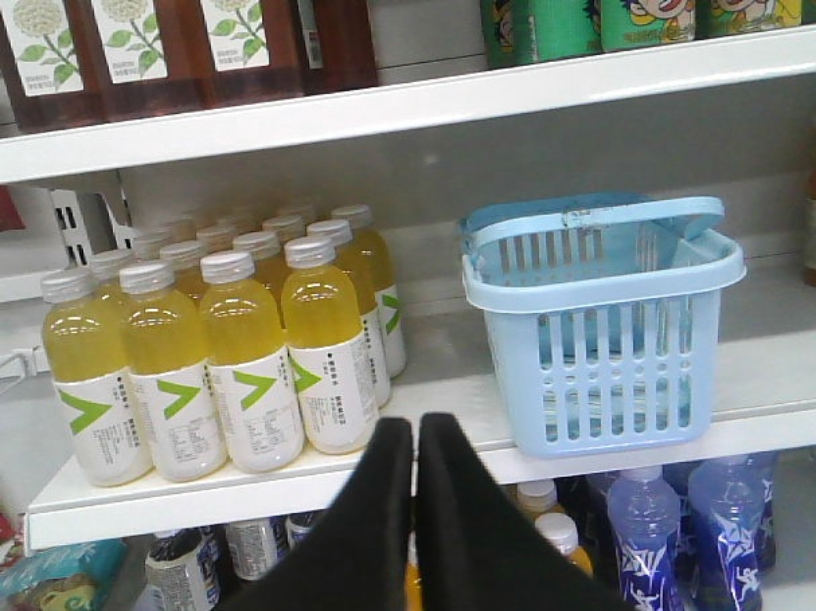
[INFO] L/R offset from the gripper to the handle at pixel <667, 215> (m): right 0.178
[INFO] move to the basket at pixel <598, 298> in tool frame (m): right 0.131; down 0.096; forward 0.314
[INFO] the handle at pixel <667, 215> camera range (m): 0.452
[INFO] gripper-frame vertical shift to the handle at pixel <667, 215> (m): down 0.044
